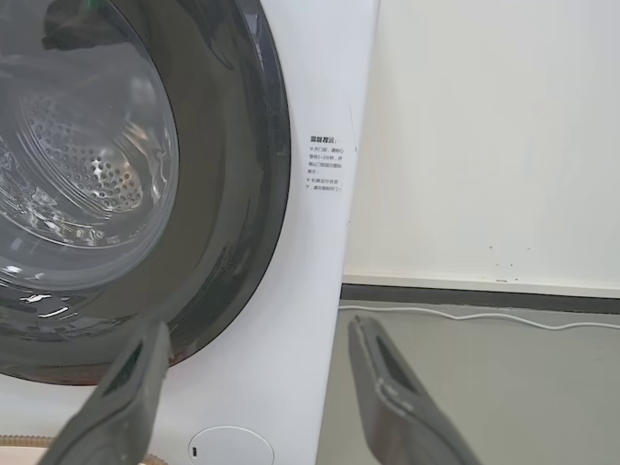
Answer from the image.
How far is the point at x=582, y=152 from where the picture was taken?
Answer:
Approximately 90.4 centimetres.
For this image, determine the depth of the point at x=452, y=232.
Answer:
Approximately 97.8 centimetres.
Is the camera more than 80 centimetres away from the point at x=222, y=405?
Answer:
No.
